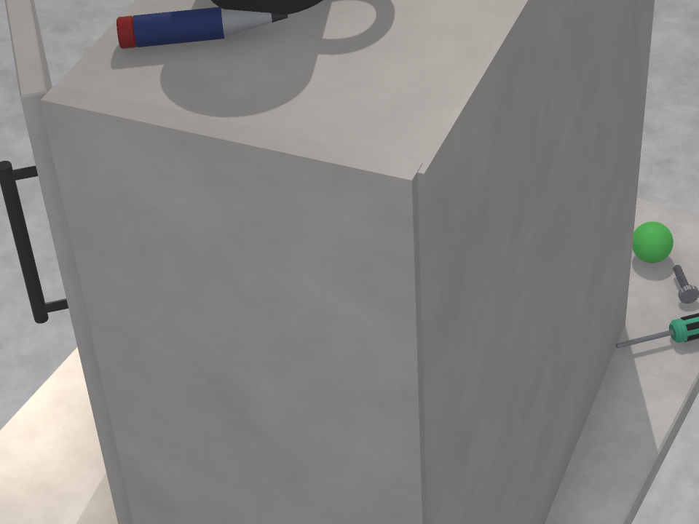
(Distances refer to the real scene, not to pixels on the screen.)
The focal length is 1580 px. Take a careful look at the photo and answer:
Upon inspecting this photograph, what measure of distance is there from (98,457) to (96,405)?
40.6cm

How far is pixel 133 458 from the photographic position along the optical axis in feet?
3.26

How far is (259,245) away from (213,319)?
0.239 feet

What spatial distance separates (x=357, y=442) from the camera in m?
0.89

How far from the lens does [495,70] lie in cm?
83.4

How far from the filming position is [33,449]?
1.38 metres

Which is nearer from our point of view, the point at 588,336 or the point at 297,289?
the point at 297,289

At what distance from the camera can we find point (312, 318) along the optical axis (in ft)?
2.76

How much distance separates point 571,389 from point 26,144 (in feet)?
6.74

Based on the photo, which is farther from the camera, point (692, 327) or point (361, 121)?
point (692, 327)

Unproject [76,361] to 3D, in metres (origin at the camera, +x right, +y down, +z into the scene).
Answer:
(-0.252, 0.092, 1.459)

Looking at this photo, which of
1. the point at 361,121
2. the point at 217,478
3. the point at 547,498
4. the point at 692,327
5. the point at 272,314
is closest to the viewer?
the point at 361,121

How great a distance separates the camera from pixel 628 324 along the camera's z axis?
4.784 feet

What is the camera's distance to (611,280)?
1.33 m

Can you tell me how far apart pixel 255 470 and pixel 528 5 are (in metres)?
0.32

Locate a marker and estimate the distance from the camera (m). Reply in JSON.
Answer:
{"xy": [188, 26], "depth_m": 0.838}

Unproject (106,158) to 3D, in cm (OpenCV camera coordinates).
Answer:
(-12.7, -5.4, 82.4)

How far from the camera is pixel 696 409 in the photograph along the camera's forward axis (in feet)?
8.21
